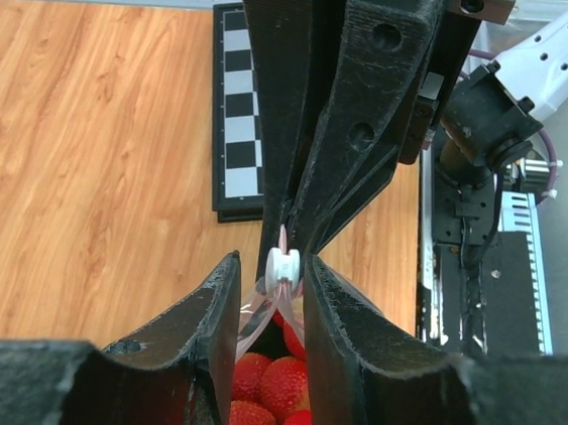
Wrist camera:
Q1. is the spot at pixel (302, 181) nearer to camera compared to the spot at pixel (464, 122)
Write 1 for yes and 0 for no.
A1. 1

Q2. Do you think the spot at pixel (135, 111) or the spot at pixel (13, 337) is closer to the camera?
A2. That would be the spot at pixel (13, 337).

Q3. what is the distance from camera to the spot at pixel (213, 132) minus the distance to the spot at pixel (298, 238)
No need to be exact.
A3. Looks like 37 centimeters.

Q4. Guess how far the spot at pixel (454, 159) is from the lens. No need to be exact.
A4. Estimated at 49 centimeters.

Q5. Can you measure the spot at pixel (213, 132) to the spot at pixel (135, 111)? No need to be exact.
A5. About 14 centimeters.

